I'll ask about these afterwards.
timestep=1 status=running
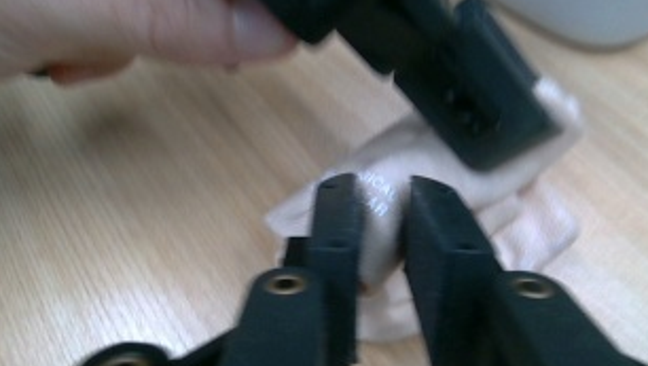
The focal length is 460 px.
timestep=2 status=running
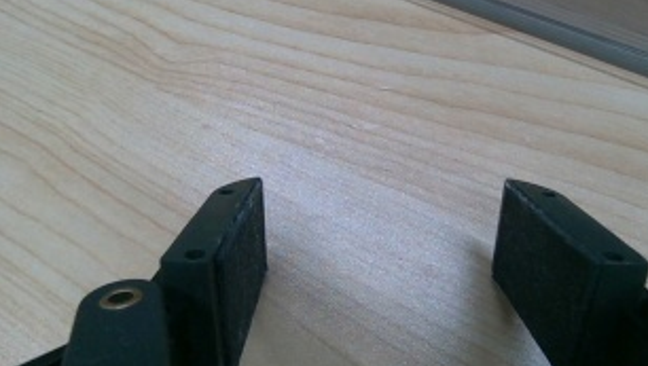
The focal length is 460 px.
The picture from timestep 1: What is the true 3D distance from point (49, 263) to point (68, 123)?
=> ~2.3 inches
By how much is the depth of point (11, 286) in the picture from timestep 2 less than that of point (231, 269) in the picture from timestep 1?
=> 1.4 inches
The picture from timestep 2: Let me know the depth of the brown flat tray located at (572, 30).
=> ~5.6 inches
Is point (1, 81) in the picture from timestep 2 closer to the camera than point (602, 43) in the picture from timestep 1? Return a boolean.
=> true
